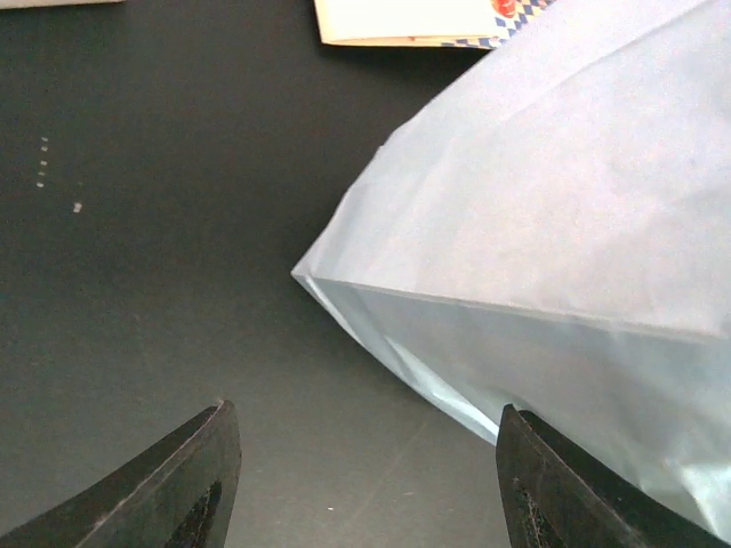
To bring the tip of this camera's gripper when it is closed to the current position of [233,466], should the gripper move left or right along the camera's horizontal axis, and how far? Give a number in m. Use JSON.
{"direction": "left", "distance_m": 0.028}

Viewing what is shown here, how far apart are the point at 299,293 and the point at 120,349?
0.107 m

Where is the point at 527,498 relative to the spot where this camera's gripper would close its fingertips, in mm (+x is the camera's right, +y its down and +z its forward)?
(28, 7, -16)

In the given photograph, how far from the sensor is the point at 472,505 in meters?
0.320

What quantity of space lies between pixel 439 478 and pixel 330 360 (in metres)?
0.116

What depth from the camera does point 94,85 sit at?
0.852ft

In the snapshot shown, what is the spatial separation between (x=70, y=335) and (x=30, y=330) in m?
0.017

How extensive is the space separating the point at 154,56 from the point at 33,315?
6.78 inches

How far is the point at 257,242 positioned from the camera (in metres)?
0.286

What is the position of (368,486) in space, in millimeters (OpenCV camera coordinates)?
(1, 135, 286)

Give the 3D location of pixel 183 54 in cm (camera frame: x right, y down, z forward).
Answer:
(-12.0, -14.5, 28.9)

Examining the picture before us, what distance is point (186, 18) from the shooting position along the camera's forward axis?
0.296 metres

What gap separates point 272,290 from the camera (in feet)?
0.932

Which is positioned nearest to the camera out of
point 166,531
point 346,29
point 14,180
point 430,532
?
point 166,531

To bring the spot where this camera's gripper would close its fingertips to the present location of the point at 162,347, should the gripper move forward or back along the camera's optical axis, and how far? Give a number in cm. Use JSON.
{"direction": "forward", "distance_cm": 15.1}

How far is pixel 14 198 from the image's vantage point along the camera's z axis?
229 mm

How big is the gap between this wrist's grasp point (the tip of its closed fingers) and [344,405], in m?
0.202

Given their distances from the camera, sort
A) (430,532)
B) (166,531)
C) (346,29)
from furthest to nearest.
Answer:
(346,29), (430,532), (166,531)

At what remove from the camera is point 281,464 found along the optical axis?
264 mm

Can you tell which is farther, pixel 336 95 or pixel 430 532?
pixel 336 95

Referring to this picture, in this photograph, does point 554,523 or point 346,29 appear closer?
point 554,523

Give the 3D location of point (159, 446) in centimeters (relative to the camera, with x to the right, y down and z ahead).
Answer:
(-3.3, 2.7, 7.1)

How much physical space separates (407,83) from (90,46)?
23.0 centimetres

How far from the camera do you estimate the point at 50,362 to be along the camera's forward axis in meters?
0.222

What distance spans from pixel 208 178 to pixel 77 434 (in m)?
0.159

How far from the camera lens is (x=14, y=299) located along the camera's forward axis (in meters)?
0.220
